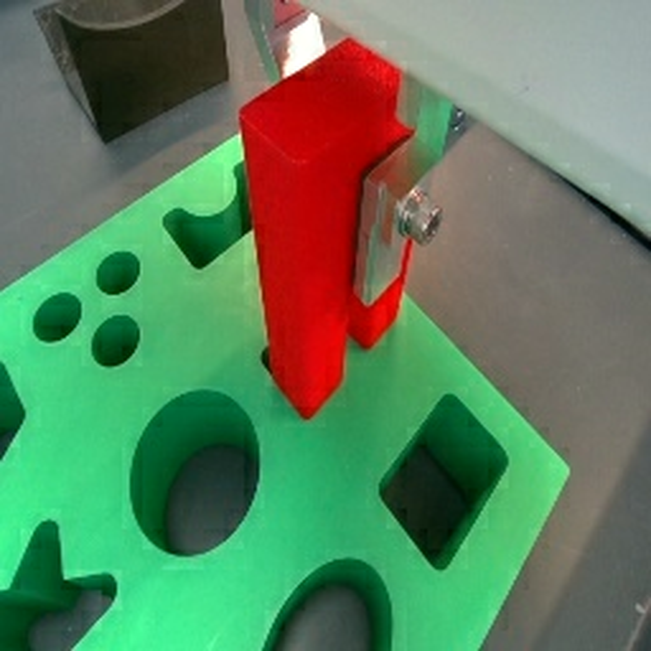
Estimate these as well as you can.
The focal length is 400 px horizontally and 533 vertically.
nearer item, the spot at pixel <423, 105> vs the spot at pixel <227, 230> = the spot at pixel <423, 105>
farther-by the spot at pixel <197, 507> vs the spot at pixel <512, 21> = 14.0 cm
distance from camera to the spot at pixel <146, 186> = 30.0 cm
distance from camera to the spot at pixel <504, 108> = 6.7 cm
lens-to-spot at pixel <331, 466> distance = 16.6 cm
